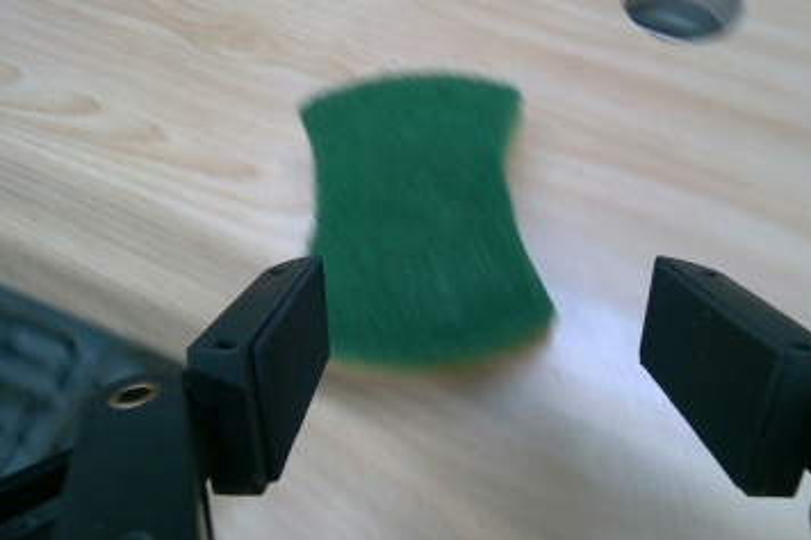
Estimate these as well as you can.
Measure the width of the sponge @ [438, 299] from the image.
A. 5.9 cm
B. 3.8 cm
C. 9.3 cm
A
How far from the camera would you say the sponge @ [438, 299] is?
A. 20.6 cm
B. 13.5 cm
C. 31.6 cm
B
